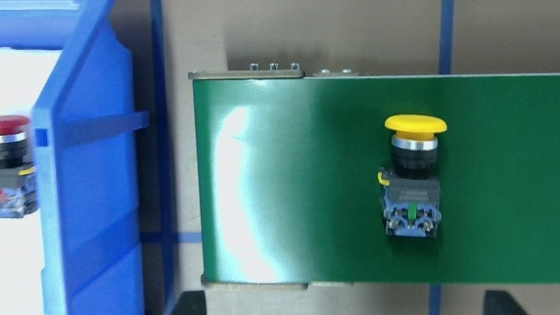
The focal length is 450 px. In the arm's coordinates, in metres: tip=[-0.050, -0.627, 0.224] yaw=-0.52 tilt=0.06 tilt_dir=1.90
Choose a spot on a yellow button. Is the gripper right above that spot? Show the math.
Yellow button: pixel (416, 127)
Going straight down, the gripper lands at: (343, 199)
Gap right in the picture ≈ 0.049 m
Gap up in the picture ≈ 0.052 m
Picture right, in the arm's axes = (cos(yaw), sin(yaw)) = (cos(-0.52), sin(-0.52)) = (0.868, -0.497)
Picture up, in the arm's axes = (-sin(yaw), cos(yaw)) = (0.497, 0.868)
Move = gap right · picture right + gap up · picture up = 0.049 · (0.868, -0.497) + 0.052 · (0.497, 0.868) = (0.068, 0.021) m
New position = tip + move = (-0.050, -0.627) + (0.068, 0.021) = (0.018, -0.606) m
Distance to move = √(0.068² + 0.021²) = 0.071 m
Lined up (within 0.02 m)? 0.071 ≥ 0.02, so no
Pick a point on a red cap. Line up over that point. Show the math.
Red cap: pixel (10, 124)
Going straight down, the gripper lands at: (343, 199)
Gap right in the picture ≈ -0.249 m
Gap up in the picture ≈ 0.058 m
Picture right, in the arm's axes = (cos(yaw), sin(yaw)) = (cos(-0.52), sin(-0.52)) = (0.868, -0.497)
Picture up, in the arm's axes = (-sin(yaw), cos(yaw)) = (0.497, 0.868)
Move = gap right · picture right + gap up · picture up = -0.249 · (0.868, -0.497) + 0.058 · (0.497, 0.868) = (-0.187, 0.174) m
New position = tip + move = (-0.050, -0.627) + (-0.187, 0.174) = (-0.237, -0.453) m
Distance to move = √((-0.187)² + 0.174²) = 0.255 m
Lined up before moving (within 0.02 m)? 0.255 ≥ 0.02, so no
